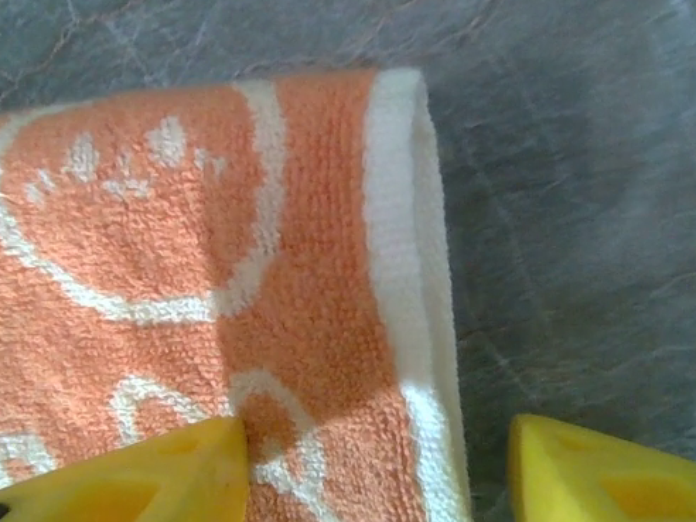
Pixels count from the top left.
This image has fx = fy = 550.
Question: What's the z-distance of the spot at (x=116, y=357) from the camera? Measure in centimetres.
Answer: About 9.6 cm

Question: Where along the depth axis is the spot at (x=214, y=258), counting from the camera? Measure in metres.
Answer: About 0.086 m

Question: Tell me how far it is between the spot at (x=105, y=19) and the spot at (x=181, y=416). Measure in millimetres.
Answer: About 71 mm

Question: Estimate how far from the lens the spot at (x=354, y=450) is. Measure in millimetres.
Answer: About 86 mm

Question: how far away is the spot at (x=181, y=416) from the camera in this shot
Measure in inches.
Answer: About 3.8 in

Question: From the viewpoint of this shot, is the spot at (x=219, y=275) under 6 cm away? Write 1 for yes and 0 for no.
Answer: 0

